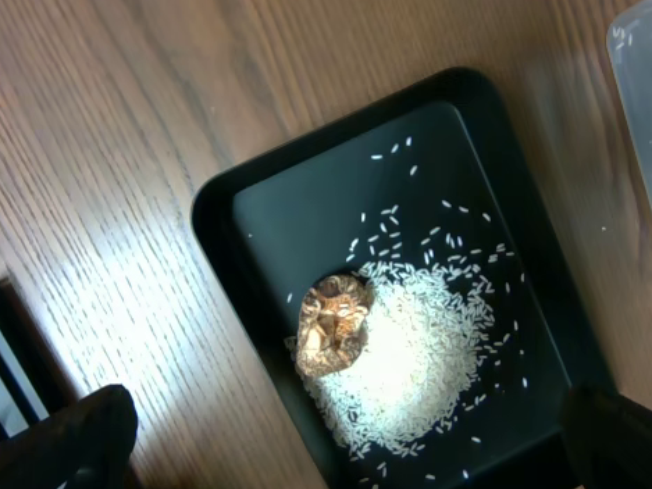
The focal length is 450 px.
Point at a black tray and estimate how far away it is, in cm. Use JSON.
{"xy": [280, 209], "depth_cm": 28.5}
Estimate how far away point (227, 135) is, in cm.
27.9
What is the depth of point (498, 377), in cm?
31.3
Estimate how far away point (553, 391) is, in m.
0.320
